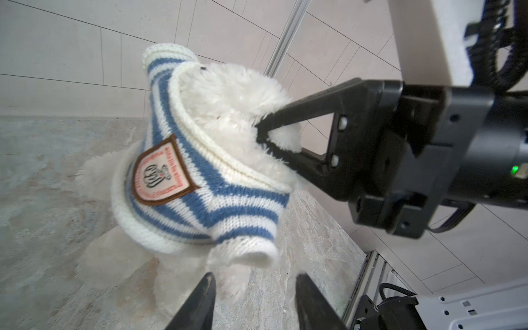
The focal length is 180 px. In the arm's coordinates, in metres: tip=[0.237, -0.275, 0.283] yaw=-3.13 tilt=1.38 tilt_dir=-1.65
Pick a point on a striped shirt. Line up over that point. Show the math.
Striped shirt: pixel (200, 205)
Where the gripper would land: below the image
Offset right in the image ≈ -0.036 m
Offset up in the image ≈ 0.033 m
Image right, in the arm's axes = (cos(yaw), sin(yaw)) = (cos(-3.13), sin(-3.13)) = (-1.000, -0.012)
Image up, in the arm's axes = (-sin(yaw), cos(yaw)) = (0.012, -1.000)
Move = offset right * image right + offset up * image up = -0.036 * (-1.000, -0.012) + 0.033 * (0.012, -1.000) = (0.036, -0.033) m
New position = tip + move = (0.237, -0.275) + (0.036, -0.033) = (0.273, -0.308) m
Length of the move = sqrt(0.036^2 + (-0.033)^2) = 0.049 m
Lined up before moving (within 0.02 m)? 0.049 >= 0.02, so no
